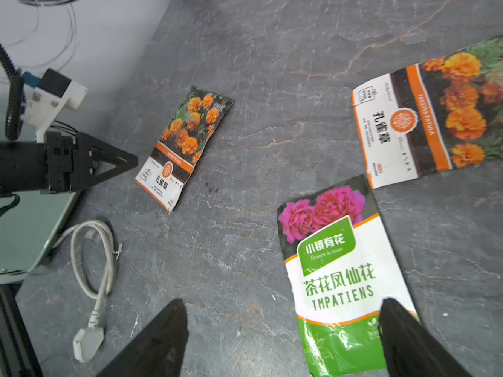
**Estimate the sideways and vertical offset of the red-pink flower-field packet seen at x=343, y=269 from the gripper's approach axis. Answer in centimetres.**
In the gripper frame, pointing the fingers straight at the red-pink flower-field packet seen at x=343, y=269 calls for a shift of 5.3 centimetres right and 9.7 centimetres down.

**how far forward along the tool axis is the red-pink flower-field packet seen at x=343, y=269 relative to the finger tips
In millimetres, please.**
Approximately 108 millimetres.

